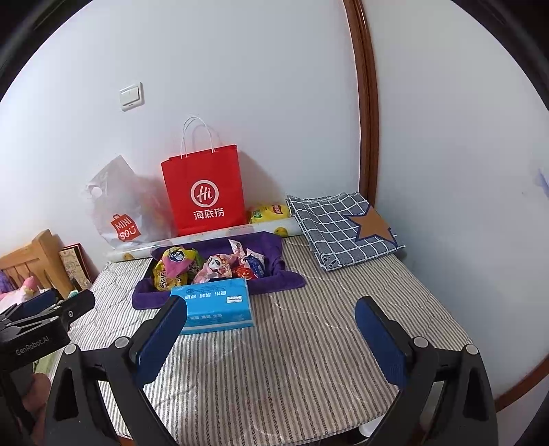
Find the distance between the purple cloth @ (275,280) and the camera.
Answer: Close to 43.4 centimetres.
Find the distance between the blue tissue pack @ (216,304) and the camera.
Answer: Close to 34.5 centimetres.
Find the distance between the folded checked cloth @ (343,226) and the camera.
Answer: Close to 59.9 centimetres.
Find the distance between the yellow snack bag @ (269,213) and the camera.
Answer: Close to 69.9 centimetres.
Find the distance between the red paper bag @ (206,192) and the camera.
Answer: Close to 59.1 centimetres.
Find the distance between the point at (221,292) and the camera.
Answer: Close to 36.8 centimetres.
